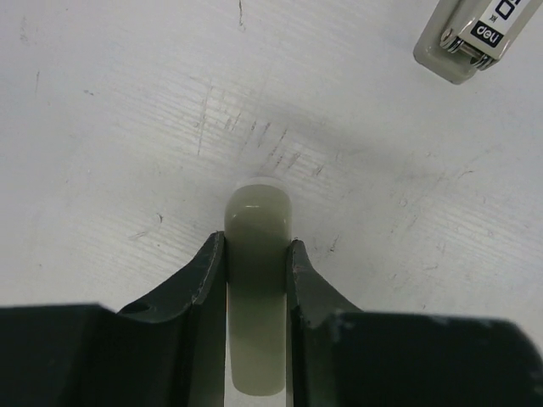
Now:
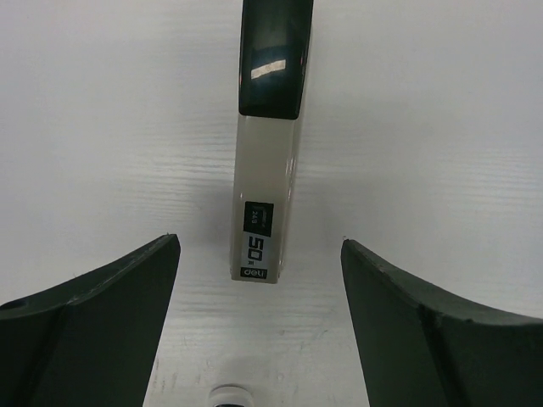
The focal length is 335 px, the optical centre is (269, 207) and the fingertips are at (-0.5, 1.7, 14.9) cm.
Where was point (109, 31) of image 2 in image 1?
out of view
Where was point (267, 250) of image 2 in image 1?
[521, 9]
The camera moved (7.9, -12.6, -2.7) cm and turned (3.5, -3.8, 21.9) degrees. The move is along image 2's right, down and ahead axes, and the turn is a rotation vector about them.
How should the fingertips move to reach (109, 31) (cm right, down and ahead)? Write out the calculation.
Match in image 1: out of view, so can't triangulate
Depth ≈ 18.3 cm
Right of the camera ≈ -8.9 cm
Down from the camera ≈ -9.7 cm
Offset = (right, down, depth) − fingertips = (-8.9, -9.7, 18.3) − (-0.5, 1.7, 14.9) = (-8.4, -11.4, 3.4) cm
If I closed now, would that point be between the fingertips? no
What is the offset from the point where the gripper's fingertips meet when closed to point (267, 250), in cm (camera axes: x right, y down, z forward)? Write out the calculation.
Match in image 1: (521, 9)
Lens distortion: small
Without the rotation = (521, 9) rotated by (-3.5, 3.8, -21.9) degrees = (455, -55)
Parallax in y = -55 − 250 = -305 px
Pixels from centre = -55 − 207 = -262 px
Depth = (focal length × move down − pixels from centre × move ahead) / parallax = (335 × (-12.6) − (-262) × (-2.7)) / (-305) = (-4221 − 707.4) / (-305) = -4928.4 / (-305) = 16.2 cm
Right of the camera = (x − centre x) × depth / focal length = (267 − 269) × 16.2 / 335 = -0.1 cm
Down from the camera = (y − centre y) × depth / focal length = (250 − 207) × 16.2 / 335 = 2.1 cm
Offset = (right, down, depth) − fingertips = (-0.1, 2.1, 16.2) − (-0.5, 1.7, 14.9) = (0.4, 0.4, 1.3) cm
If I closed now, would that point be between the fingertips? maybe
